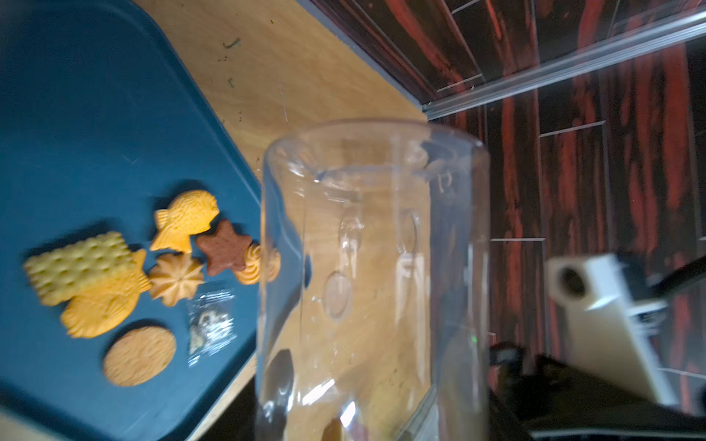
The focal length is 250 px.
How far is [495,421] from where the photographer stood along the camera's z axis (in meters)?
0.06

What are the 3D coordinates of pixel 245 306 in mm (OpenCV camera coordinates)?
(-127, 85, 270)

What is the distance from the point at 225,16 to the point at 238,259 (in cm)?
24.8

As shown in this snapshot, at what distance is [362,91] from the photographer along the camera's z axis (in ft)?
1.53

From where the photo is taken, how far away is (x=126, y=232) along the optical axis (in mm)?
198

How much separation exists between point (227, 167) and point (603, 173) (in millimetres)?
688

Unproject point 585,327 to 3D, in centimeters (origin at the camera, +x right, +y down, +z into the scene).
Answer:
(14.7, 6.4, 16.2)

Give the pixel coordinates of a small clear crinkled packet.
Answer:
(212,320)

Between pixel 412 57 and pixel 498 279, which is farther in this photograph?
pixel 498 279

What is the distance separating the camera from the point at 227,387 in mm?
249

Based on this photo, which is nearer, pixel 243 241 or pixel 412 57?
pixel 243 241

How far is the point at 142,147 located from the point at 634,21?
30.63 inches

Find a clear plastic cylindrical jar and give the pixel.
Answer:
(374, 266)

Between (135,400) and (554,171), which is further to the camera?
(554,171)

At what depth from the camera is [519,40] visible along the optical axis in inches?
19.17

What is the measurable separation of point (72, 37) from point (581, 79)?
78.8cm

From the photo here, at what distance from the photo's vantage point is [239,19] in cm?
28.2

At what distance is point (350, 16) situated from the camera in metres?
0.42

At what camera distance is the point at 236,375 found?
25.7 cm
